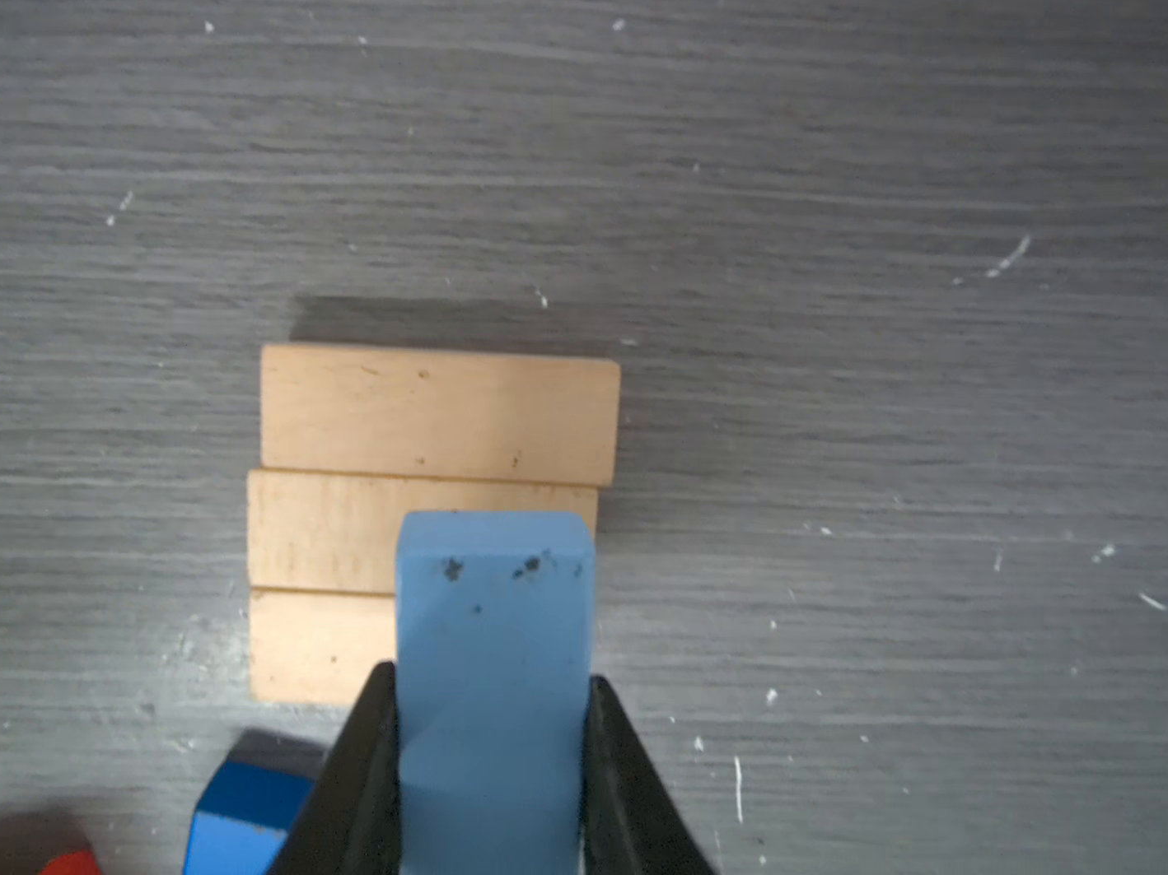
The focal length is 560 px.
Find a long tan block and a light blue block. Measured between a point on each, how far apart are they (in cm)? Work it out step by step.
Long tan block: pixel (364, 410), depth ≈ 11.5 cm
Light blue block: pixel (490, 571), depth ≈ 7.7 cm
Gap in the image plane ≈ 3.4 cm
Depth gap = 11.5 - 7.7 = 3.8 cm
Total distance = √(gap in the image plane² + depth gap²) = √(3.4² + 3.8²) = 5.1 cm
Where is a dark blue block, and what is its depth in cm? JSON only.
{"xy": [249, 804], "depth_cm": 13.0}
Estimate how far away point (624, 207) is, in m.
0.122
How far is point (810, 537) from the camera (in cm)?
13.0
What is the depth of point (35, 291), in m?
0.126
